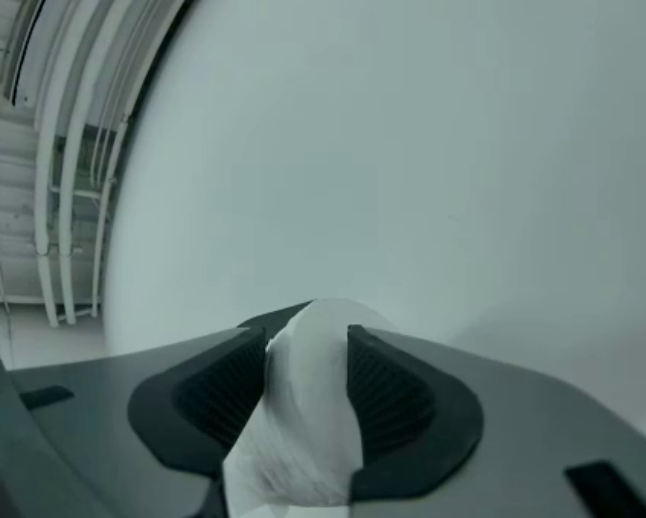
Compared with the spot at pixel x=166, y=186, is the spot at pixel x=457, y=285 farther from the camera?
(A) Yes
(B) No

(B)

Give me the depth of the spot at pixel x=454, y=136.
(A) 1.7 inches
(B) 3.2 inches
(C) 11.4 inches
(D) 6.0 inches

(D)

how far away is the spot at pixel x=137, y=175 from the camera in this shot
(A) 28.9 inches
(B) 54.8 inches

(A)

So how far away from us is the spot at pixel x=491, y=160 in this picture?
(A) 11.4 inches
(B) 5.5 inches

(B)

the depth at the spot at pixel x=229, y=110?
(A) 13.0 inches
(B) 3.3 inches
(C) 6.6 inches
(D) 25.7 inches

(A)

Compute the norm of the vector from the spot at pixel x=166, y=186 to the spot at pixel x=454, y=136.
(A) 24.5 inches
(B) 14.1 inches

(A)

